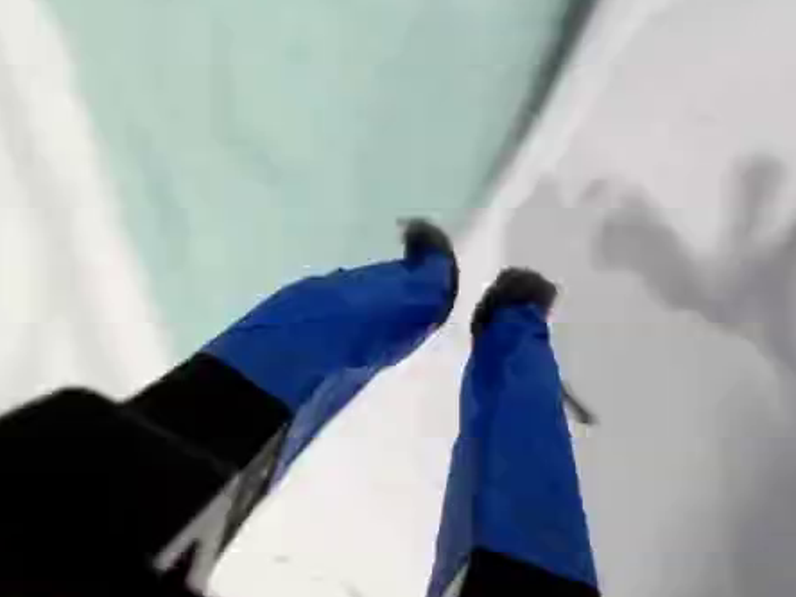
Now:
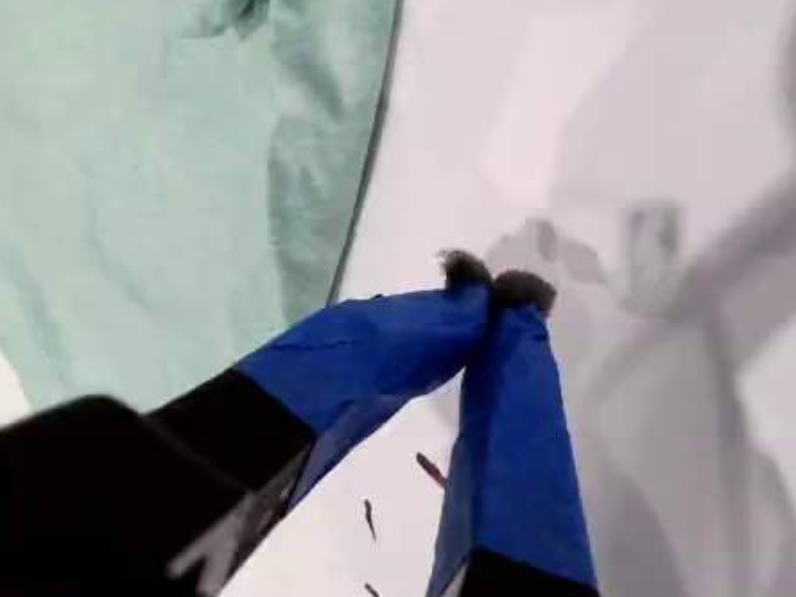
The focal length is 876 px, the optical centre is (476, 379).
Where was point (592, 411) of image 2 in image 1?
[664, 292]
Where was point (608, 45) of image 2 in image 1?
out of view
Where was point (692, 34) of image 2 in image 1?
out of view
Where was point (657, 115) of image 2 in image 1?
out of view
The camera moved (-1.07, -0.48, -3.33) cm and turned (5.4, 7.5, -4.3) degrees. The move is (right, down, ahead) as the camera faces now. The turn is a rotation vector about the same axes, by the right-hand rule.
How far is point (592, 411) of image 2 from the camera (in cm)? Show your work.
Same point in image 1: (664, 292)
Lens distortion: small
Without the rotation = (664, 292) rotated by (-5.4, -7.5, 4.3) degrees = (549, 385)
Shift in x = 549 - 592 = -43 px
Pixels from centre = 549 - 476 = 73 px
Depth = (focal length * move right - pixels from centre * move ahead) / shift = (876 * (-1.07) - 73 * (-3.33)) / (-43) = (-937.32 - (-243.09)) / (-43) = -694.23 / (-43) = 16.1 cm
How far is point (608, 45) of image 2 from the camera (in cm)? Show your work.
Same point in image 1: out of view, so can't triangulate
Depth ≈ 14.3 cm
